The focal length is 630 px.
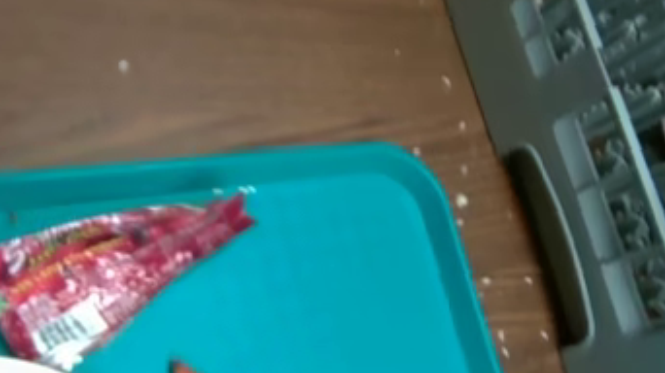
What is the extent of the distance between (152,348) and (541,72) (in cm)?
32.4

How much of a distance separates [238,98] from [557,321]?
280 millimetres

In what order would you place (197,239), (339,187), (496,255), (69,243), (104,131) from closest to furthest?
(69,243), (197,239), (104,131), (339,187), (496,255)

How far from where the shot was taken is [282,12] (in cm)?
44.5

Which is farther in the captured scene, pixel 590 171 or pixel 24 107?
pixel 590 171

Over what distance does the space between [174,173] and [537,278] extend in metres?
0.279

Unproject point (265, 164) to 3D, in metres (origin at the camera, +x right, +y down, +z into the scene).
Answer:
(-0.040, -0.013, 0.376)

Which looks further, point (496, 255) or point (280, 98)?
point (496, 255)

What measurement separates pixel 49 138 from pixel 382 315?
217 millimetres

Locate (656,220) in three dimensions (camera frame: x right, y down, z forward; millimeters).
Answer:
(204, 22, 398)

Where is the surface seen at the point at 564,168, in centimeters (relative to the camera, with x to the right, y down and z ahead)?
(16.4, -1.2, 45.0)

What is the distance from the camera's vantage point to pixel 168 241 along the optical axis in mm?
322

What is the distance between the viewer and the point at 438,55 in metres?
0.503

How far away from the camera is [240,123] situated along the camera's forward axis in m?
0.397

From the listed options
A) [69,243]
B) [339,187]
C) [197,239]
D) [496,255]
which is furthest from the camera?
[496,255]

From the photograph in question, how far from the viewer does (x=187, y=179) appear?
1.165ft

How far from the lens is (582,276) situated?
437mm

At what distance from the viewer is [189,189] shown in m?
0.359

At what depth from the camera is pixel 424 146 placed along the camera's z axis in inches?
18.21

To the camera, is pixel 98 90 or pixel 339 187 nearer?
pixel 98 90

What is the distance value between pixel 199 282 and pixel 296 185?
0.295 feet

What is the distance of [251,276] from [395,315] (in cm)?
9.9

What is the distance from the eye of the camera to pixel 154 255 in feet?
1.056
